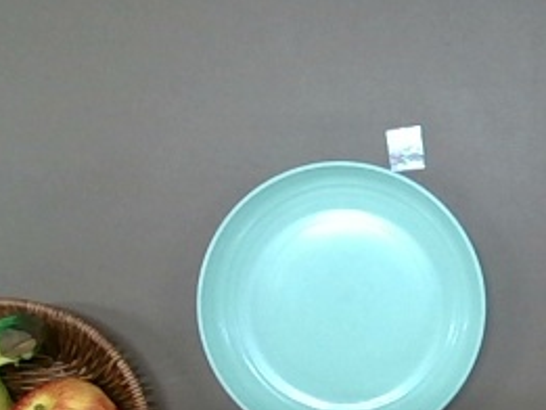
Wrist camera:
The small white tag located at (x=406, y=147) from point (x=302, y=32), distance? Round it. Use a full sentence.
A string stretched from the small white tag located at (x=406, y=147) to point (x=302, y=32) would measure 0.11 meters.
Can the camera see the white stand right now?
nope
